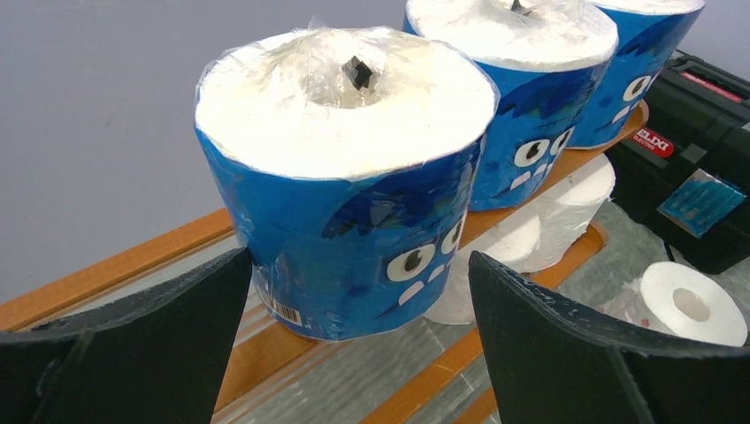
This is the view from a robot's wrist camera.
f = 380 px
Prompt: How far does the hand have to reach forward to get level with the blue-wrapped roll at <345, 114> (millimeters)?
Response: 20mm

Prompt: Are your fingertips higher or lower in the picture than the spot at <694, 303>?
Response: higher

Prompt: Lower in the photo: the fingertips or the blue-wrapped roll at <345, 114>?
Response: the fingertips

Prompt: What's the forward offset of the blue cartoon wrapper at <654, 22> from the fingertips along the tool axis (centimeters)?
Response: 14.4cm

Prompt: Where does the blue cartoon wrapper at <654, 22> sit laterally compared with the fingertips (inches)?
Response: 6.5in right

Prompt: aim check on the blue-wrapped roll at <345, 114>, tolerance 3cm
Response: no

